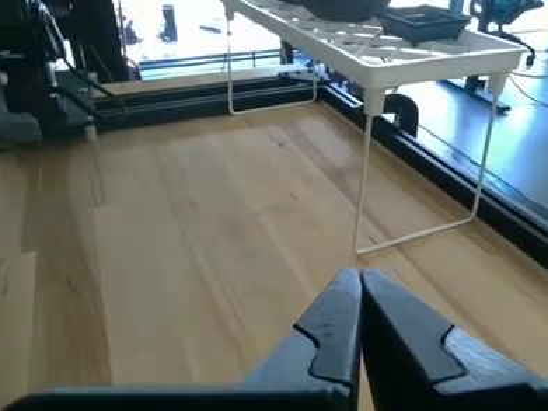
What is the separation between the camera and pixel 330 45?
0.312 m

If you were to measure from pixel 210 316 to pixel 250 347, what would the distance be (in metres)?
0.039

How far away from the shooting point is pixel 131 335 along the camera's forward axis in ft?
0.993

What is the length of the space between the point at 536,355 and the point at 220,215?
0.898 feet

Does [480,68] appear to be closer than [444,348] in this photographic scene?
No

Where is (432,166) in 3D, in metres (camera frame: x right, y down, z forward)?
(0.164, -0.041, 0.454)

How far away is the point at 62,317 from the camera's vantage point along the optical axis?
320 millimetres

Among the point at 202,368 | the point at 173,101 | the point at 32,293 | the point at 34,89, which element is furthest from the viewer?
the point at 173,101

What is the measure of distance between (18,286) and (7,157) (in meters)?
0.230

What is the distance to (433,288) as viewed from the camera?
327mm

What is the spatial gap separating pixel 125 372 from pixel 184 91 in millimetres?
439

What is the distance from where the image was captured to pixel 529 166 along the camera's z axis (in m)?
2.236

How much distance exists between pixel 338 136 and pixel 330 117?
0.062 meters

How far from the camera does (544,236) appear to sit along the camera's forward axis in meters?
0.343

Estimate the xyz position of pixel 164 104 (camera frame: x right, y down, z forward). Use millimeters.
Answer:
(-138, -130, 601)

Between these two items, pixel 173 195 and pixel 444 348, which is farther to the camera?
pixel 173 195

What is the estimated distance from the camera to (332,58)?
1.015 feet

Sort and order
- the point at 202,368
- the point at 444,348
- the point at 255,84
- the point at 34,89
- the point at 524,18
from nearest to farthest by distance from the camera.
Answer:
1. the point at 444,348
2. the point at 202,368
3. the point at 34,89
4. the point at 255,84
5. the point at 524,18

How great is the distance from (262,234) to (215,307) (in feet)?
0.291

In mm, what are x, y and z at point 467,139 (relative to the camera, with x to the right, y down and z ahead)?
(1113, -379, 2504)

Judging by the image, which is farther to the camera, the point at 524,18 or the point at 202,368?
the point at 524,18

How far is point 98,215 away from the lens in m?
0.424

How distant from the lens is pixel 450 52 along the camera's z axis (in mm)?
332
